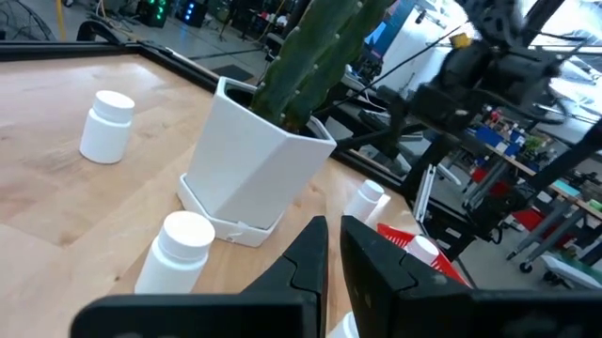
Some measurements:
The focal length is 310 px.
<question>What's the depth to the spot at (63, 78)? Roughly is fine.</question>
<answer>44 centimetres</answer>
<question>For my depth test, please say which of the spot at (103, 187) and the spot at (119, 57) is the farther object.</question>
<answer>The spot at (119, 57)</answer>
<question>How much distance separates the camera from the spot at (335, 205)? Roughly is fine.</question>
<answer>54 centimetres</answer>
<question>Please tell me the depth of the spot at (386, 270) as seen from the camera. Roughly is fine.</question>
<answer>7 centimetres</answer>
